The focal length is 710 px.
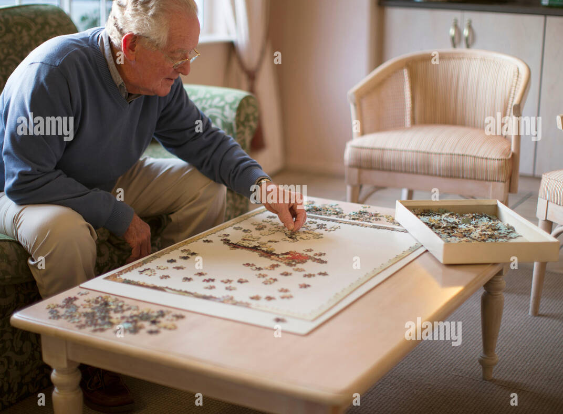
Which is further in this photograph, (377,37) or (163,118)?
(377,37)

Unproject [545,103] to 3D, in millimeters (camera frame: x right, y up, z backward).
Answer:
(1439, 562, -3913)

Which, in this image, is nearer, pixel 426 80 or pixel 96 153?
pixel 96 153

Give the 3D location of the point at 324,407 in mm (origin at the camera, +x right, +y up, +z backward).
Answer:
(71, -333, -1181)

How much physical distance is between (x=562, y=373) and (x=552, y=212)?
0.56 metres

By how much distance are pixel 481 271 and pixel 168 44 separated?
98 cm

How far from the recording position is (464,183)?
285 cm

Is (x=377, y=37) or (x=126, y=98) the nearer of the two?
(x=126, y=98)

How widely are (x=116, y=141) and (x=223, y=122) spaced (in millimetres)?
707

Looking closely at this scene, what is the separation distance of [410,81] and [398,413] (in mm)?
1863

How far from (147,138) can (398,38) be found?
244 cm

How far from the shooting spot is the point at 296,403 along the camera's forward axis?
3.96 ft

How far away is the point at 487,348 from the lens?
2.06m

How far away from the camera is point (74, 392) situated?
1465 mm

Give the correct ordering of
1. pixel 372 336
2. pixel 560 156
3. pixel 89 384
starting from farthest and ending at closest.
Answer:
pixel 560 156, pixel 89 384, pixel 372 336

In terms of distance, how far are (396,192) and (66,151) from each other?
255cm

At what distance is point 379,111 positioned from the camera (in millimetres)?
3276

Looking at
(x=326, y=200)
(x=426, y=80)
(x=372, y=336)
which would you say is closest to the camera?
(x=372, y=336)

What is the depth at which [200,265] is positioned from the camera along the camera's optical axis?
5.59ft

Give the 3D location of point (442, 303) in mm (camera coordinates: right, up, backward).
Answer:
(339, -204, -1502)

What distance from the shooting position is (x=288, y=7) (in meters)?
4.35

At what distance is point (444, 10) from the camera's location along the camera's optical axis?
408cm

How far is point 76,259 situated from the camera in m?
1.81
